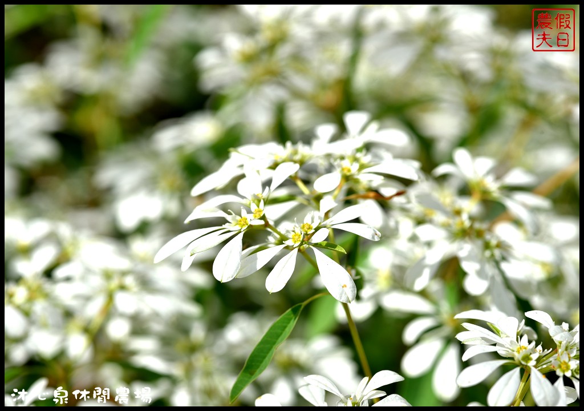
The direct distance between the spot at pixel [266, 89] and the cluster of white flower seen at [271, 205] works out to 0.154 metres.
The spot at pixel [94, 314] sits 0.389 metres from the camera.
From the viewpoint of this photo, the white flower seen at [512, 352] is 0.294 metres away.
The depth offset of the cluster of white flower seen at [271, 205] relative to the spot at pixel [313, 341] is -0.101 metres.
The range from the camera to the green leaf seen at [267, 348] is 0.301 metres.
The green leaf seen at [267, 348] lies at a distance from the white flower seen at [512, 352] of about 0.086 metres.
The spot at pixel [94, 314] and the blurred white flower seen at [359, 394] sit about 0.148 metres from each other.
